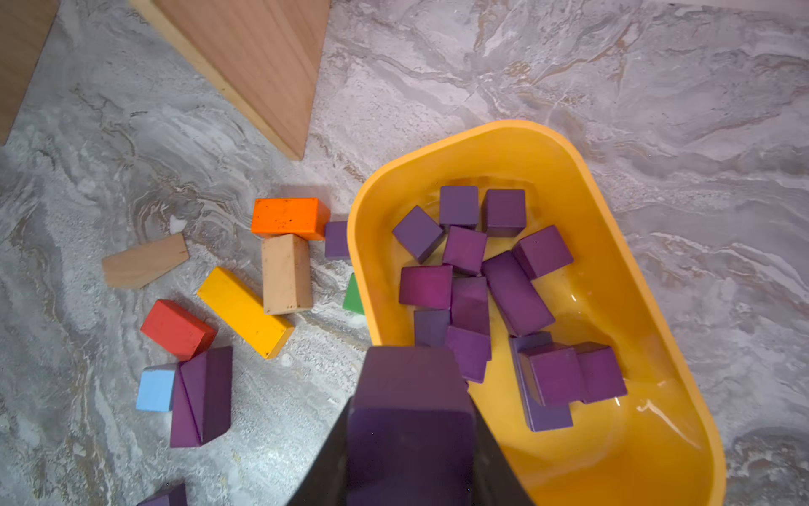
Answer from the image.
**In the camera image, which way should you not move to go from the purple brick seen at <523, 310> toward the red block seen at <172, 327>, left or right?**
Right

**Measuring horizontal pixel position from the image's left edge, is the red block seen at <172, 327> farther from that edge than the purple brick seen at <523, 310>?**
No

